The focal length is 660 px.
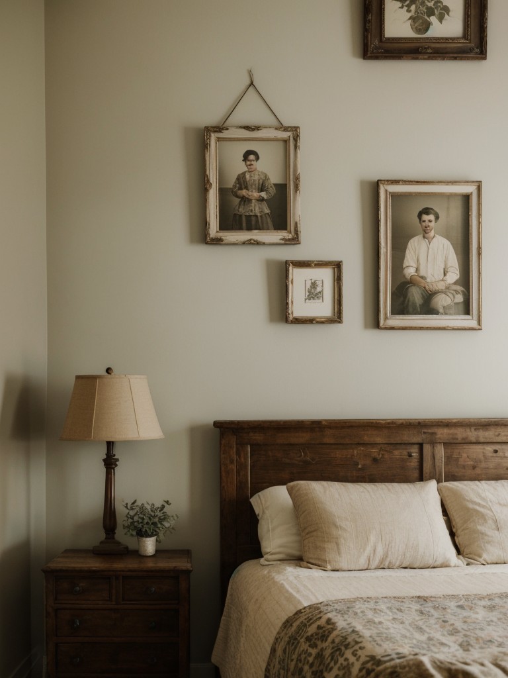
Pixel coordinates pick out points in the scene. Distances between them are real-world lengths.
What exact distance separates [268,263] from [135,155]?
762 millimetres

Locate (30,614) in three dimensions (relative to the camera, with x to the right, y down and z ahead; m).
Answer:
(-0.94, 1.16, 2.76)

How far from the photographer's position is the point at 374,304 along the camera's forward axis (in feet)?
9.64

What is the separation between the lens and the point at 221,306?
9.50ft

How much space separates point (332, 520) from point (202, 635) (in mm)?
893

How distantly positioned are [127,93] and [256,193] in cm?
72

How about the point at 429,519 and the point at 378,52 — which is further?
the point at 378,52

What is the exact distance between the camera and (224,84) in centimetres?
293

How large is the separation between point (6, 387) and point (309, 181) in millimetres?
1551

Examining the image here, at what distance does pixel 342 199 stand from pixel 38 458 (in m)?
1.75

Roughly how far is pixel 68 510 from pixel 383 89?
2.33 meters

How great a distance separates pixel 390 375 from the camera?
2.93 metres

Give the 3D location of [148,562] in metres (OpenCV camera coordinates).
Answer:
(-0.40, 0.85, 2.49)

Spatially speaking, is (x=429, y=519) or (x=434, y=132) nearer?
(x=429, y=519)

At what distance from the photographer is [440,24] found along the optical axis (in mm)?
2959

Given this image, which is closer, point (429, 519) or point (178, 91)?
point (429, 519)

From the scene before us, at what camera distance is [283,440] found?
110 inches

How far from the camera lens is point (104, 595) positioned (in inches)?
95.7

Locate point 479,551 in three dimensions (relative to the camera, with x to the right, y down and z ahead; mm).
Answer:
(846, 796, 2455)

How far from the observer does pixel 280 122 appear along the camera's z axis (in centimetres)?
294

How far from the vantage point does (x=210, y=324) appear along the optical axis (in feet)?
9.48
